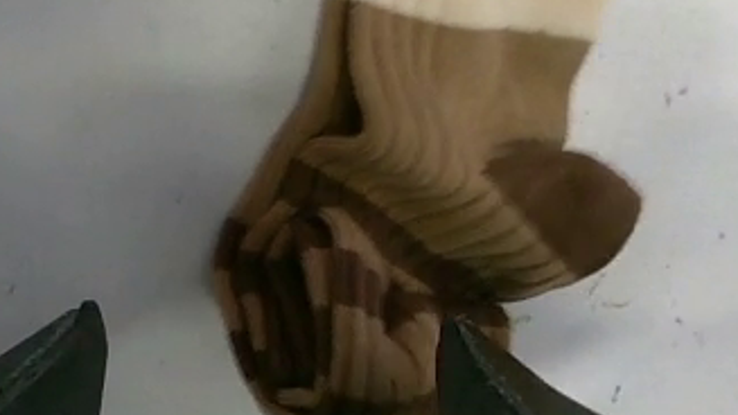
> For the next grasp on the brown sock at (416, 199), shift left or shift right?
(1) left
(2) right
(2) right
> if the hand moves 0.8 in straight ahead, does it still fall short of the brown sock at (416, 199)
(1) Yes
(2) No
(1) Yes
